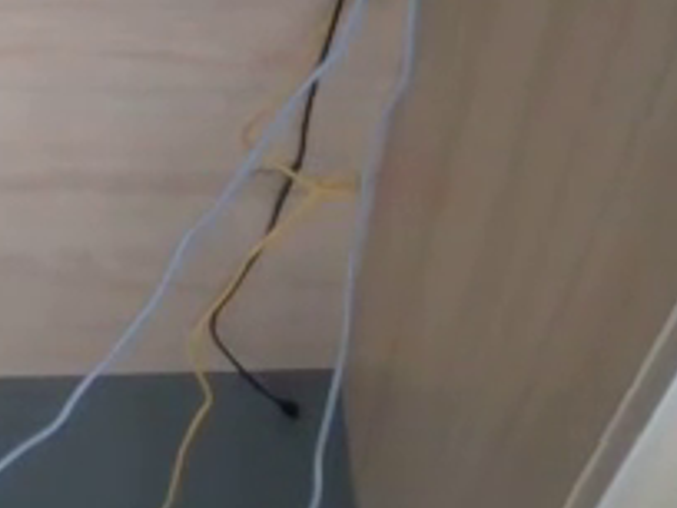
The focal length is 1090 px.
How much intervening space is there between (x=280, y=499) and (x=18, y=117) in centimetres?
47.8

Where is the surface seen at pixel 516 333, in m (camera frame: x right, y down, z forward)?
(0.105, 0.050, 0.689)

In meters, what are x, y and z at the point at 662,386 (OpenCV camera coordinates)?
(0.146, 0.061, 0.522)

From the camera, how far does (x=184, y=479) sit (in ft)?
3.74

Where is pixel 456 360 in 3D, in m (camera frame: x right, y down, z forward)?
(0.080, 0.077, 0.803)

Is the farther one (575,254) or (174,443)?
(174,443)

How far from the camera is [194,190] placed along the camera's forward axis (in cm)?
100.8

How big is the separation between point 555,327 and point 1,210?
581 millimetres

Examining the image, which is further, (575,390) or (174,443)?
(174,443)

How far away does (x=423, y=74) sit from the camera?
2.768 ft

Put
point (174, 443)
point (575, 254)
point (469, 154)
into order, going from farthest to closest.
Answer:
1. point (174, 443)
2. point (469, 154)
3. point (575, 254)

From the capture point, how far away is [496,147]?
0.70 metres

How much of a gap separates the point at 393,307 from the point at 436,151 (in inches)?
7.52

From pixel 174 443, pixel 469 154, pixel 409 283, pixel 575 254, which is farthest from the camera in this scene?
pixel 174 443

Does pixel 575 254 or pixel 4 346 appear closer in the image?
pixel 575 254

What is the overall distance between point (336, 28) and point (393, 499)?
421mm

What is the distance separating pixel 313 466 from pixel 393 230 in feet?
1.07

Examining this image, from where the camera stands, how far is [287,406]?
1.21 meters

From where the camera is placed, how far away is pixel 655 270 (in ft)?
1.71

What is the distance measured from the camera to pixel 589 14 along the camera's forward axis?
55.8 centimetres

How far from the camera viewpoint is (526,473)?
67.9cm

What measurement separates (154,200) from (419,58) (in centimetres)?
30.3

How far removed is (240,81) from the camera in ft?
2.99
